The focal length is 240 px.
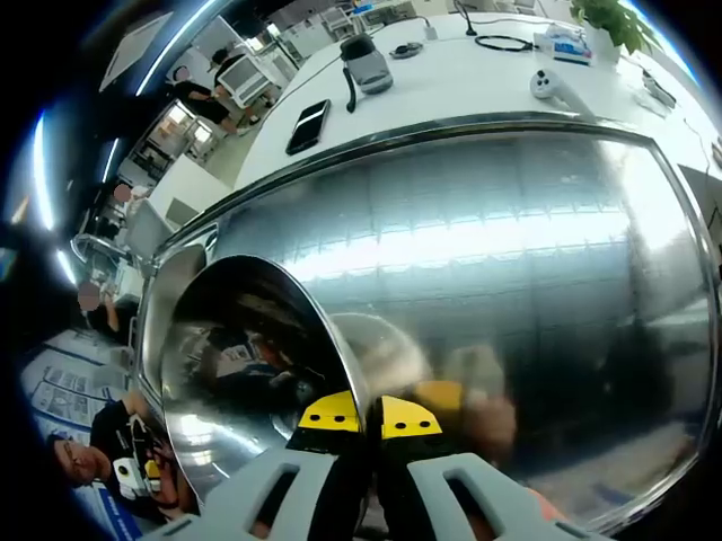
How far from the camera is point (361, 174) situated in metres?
0.23

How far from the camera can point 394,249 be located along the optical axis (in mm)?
190

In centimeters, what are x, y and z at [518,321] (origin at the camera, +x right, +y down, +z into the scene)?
(9.6, 3.0, 13.6)

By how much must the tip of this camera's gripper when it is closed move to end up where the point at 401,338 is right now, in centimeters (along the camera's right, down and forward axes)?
(0.8, -1.1, 3.8)

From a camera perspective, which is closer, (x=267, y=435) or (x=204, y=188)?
(x=267, y=435)

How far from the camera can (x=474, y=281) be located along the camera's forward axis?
0.518 feet

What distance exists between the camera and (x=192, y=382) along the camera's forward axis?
0.496ft

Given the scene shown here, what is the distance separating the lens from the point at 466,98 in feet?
0.91

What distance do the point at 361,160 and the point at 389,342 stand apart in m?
0.19

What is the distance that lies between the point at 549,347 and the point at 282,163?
465 millimetres

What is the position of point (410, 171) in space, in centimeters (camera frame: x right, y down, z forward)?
(3.4, -10.0, 20.9)

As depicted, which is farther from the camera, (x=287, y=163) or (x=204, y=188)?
(x=204, y=188)

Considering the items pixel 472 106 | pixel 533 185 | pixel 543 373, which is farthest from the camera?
pixel 472 106

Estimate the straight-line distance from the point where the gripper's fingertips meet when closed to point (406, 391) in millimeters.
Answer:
35

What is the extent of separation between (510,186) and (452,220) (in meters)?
0.06

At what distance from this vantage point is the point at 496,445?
0.11 m

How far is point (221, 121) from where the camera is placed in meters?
2.29

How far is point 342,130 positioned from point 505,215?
321 mm

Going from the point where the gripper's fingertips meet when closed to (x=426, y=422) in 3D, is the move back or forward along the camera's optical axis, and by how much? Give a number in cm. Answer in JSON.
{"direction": "back", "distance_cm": 5.2}

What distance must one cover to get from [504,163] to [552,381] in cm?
18.1

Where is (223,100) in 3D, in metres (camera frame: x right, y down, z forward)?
(-2.005, -2.354, 2.041)

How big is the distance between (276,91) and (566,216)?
3609 mm

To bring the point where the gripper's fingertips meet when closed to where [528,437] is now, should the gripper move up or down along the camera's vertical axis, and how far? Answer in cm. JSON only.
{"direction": "down", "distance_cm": 5.2}

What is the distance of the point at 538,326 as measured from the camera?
5.09 inches

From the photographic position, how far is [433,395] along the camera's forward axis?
0.14m

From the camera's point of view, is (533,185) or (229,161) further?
(229,161)

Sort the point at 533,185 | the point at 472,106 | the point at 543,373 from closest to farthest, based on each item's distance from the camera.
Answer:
the point at 543,373 → the point at 533,185 → the point at 472,106
